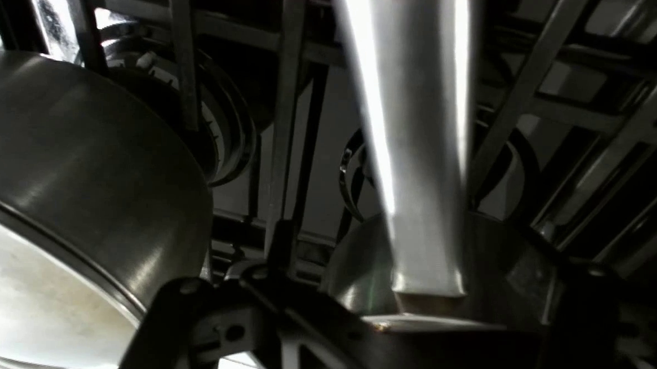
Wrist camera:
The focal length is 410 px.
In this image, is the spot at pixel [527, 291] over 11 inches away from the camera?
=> Nope
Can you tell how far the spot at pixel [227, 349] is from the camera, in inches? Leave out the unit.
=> 4.5
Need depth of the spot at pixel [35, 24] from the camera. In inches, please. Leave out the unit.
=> 9.2
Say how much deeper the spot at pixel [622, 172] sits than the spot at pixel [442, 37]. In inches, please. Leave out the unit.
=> 5.0
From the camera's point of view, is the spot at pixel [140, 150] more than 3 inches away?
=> Yep
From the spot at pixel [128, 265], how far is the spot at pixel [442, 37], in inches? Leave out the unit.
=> 5.4
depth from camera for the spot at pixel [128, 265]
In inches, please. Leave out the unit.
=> 6.1
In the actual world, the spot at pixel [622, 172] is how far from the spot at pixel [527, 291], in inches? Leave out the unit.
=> 4.8
